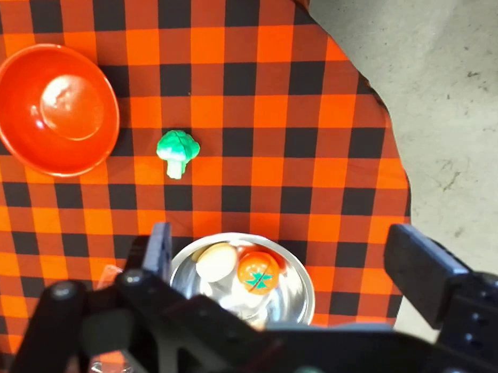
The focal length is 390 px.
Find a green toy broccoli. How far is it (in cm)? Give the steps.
Pixel: (177, 145)
Endpoints: (159, 141), (187, 162)
Size in the image = sqrt((187 - 159)**2 + (162 - 141)**2) = 35 px
True size ~ 4.6 cm
Depth = focal length * true size / size in the image = 390 * 4.6 / 35 = 51.3 cm
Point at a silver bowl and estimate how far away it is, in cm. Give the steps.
Pixel: (286, 306)
Endpoints: (183, 248), (314, 306)
Size in the image = sqrt((314 - 183)**2 + (306 - 248)**2) = 143 px
True size ~ 18.3 cm
Depth = focal length * true size / size in the image = 390 * 18.3 / 143 = 49.9 cm
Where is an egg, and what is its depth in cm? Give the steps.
Pixel: (217, 260)
Endpoints: (199, 275), (235, 249)
Size in the image = sqrt((235 - 199)**2 + (275 - 249)**2) = 44 px
True size ~ 6.3 cm
Depth = focal length * true size / size in the image = 390 * 6.3 / 44 = 55.8 cm
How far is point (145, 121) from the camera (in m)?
0.523
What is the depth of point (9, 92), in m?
0.494
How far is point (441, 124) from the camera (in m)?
1.181
